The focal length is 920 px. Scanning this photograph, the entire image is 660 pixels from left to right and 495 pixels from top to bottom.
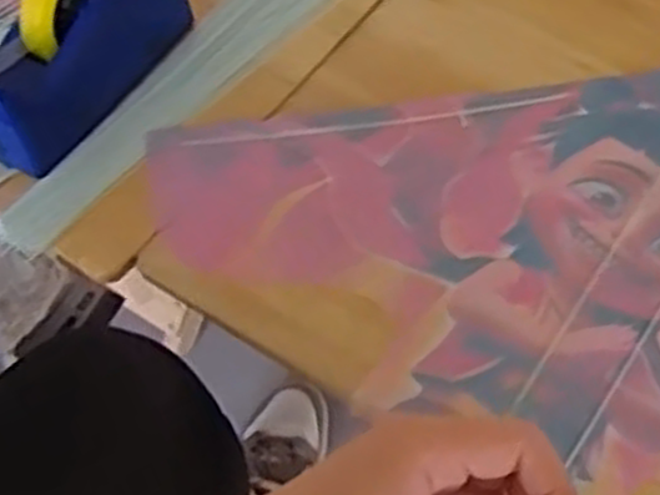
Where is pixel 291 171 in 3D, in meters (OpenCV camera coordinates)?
(-0.030, -0.062, 0.755)

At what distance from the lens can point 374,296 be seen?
2.269 ft

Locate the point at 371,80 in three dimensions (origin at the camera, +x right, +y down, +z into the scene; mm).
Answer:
(36, -146, 795)

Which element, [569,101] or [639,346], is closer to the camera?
[639,346]

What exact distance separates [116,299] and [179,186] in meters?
0.121

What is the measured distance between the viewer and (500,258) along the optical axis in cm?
69.9

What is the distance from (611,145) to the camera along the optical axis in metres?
0.740

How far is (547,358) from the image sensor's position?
2.150 ft

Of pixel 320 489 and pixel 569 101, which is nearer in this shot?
pixel 320 489

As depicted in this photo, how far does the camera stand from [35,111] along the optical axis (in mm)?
709

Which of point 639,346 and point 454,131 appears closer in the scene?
point 639,346

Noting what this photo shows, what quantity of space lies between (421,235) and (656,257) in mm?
184

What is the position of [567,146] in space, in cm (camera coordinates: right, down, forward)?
(19.7, -8.4, 74.4)

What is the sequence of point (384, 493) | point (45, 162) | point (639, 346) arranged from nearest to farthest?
point (384, 493) → point (639, 346) → point (45, 162)

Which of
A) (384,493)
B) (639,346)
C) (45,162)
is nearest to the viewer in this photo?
(384,493)

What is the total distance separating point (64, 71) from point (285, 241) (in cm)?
20.6

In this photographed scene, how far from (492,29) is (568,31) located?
0.229ft

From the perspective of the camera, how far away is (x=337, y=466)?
1.146 feet

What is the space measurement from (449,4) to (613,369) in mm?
377

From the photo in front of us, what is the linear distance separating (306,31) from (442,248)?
25.1 cm

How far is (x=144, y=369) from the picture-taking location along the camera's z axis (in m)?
0.731

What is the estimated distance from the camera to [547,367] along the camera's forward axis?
0.653 metres

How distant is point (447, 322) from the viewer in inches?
26.67
